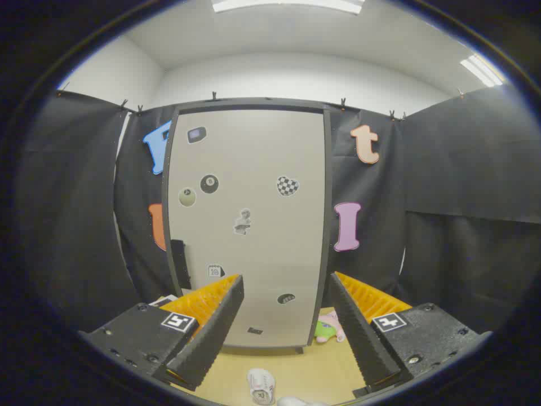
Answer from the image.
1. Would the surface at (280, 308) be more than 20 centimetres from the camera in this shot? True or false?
true
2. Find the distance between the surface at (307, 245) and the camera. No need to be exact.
about 38 centimetres
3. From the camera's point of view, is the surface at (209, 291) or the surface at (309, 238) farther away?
the surface at (309, 238)
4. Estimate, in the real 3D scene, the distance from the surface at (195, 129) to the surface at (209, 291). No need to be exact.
about 39 centimetres
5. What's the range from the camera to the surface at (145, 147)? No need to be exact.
about 86 centimetres
